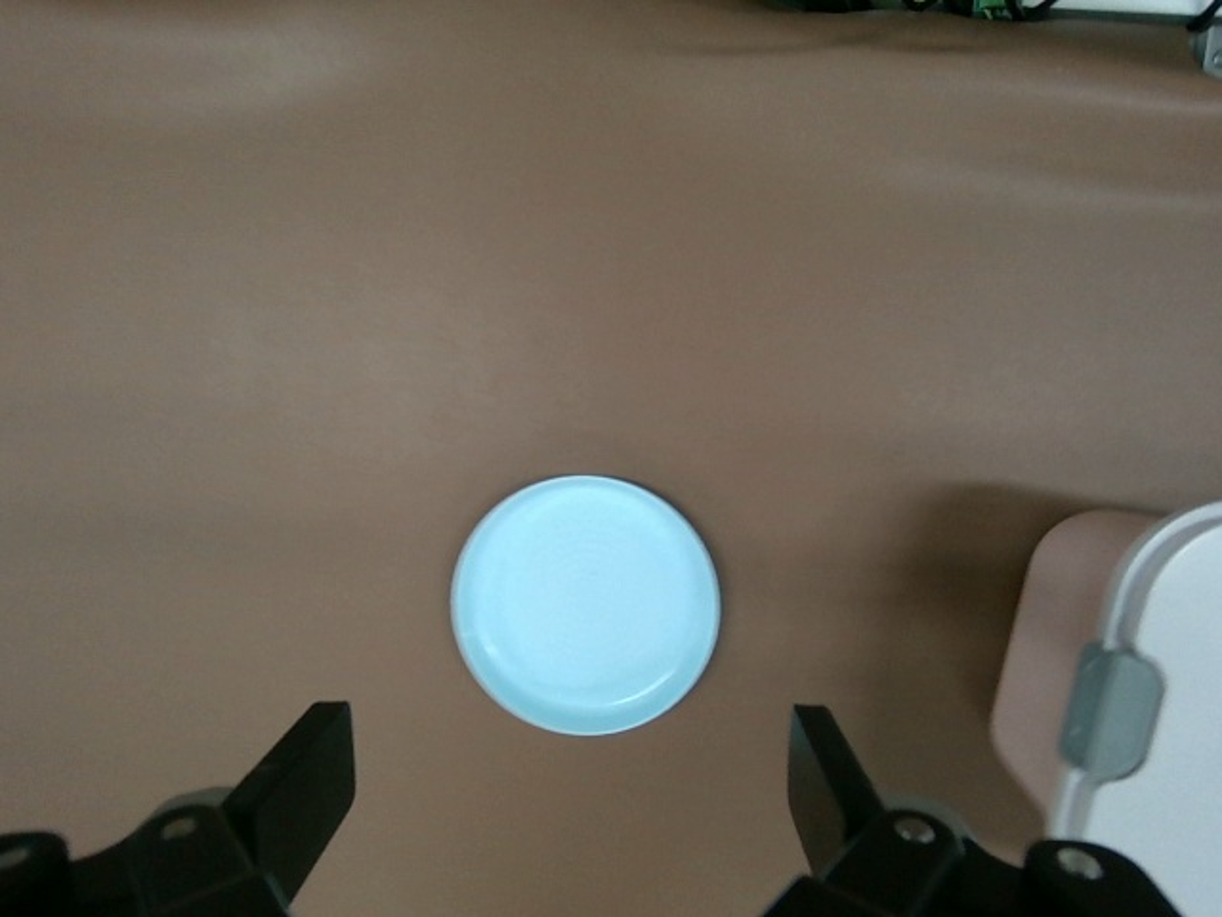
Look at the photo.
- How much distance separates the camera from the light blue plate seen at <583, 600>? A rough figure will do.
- It's about 53 centimeters away.
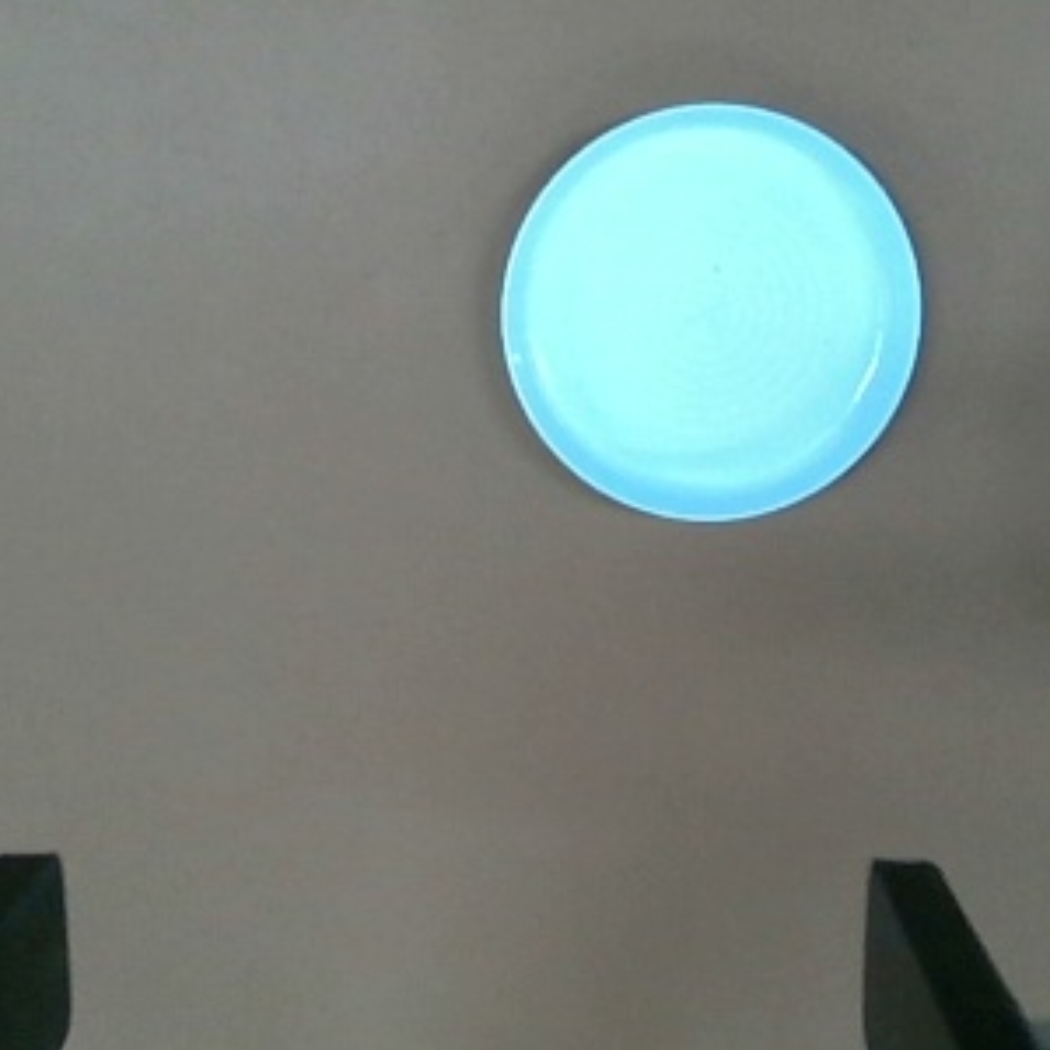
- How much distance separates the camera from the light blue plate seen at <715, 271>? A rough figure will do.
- It's about 62 centimeters away.
